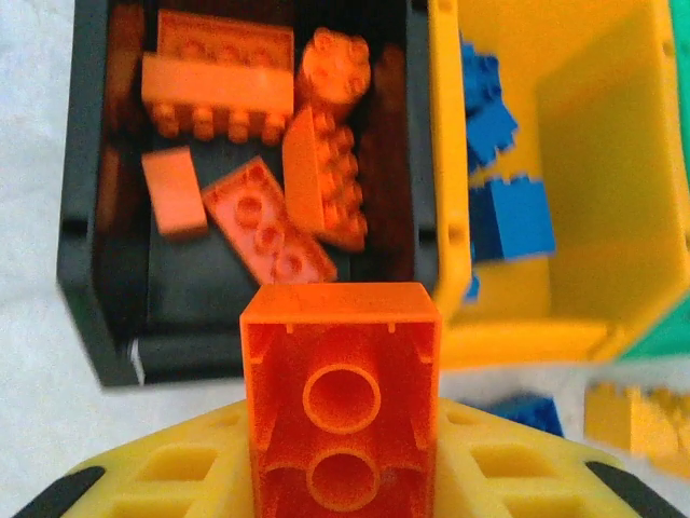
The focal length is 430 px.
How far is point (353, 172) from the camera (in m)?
0.20
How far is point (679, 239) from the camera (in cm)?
17.8
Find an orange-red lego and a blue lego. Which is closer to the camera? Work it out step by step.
Orange-red lego: at (341, 356), depth ≈ 7.1 cm
Blue lego: at (511, 227), depth ≈ 20.7 cm
Compare the depths: 7.1 < 20.7
Closer to the camera: orange-red lego
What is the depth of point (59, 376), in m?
0.19
